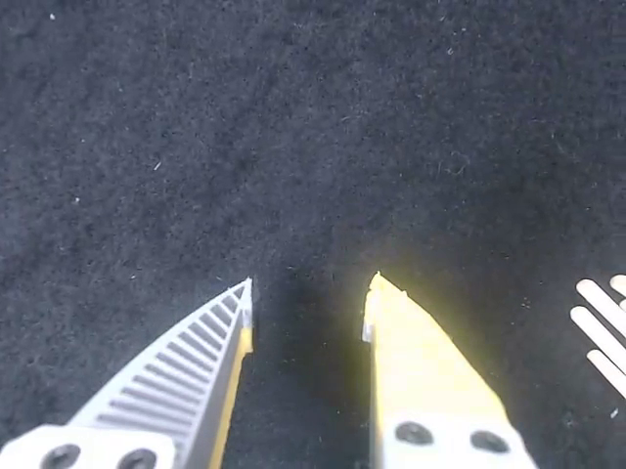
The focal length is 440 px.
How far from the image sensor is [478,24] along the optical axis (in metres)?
0.150

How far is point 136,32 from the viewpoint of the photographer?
0.462 ft

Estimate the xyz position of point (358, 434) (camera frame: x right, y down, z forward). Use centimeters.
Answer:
(1.9, 6.8, 14.7)

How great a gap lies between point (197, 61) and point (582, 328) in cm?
15.7

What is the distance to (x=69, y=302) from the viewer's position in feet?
0.459

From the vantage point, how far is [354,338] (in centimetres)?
14.6

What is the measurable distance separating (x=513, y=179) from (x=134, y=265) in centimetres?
12.8

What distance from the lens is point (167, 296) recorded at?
142mm

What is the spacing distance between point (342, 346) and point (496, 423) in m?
0.072

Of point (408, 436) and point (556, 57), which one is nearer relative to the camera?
point (408, 436)

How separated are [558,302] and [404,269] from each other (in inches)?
2.17

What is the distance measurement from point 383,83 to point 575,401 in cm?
12.6

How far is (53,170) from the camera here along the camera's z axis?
0.139 metres

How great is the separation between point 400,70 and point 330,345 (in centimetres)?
9.3

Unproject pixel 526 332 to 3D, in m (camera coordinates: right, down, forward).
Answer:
(0.076, 0.035, 0.152)

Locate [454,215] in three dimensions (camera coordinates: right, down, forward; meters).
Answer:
(0.051, -0.004, 0.149)

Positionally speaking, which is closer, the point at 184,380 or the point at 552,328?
the point at 184,380

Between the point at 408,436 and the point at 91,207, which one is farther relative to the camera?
the point at 91,207

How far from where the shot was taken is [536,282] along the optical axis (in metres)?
0.152

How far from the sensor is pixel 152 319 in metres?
0.142

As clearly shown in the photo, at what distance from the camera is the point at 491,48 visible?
15.0 cm
